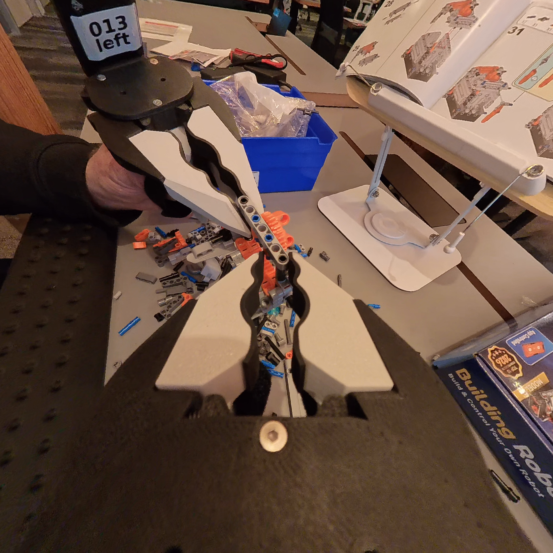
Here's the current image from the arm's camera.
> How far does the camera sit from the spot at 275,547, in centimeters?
3.7
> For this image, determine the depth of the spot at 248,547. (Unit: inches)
1.4
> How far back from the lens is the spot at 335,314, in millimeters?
87
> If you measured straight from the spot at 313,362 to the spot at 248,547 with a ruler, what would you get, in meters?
0.040
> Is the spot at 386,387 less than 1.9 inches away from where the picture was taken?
no
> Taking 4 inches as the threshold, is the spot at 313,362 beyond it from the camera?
no
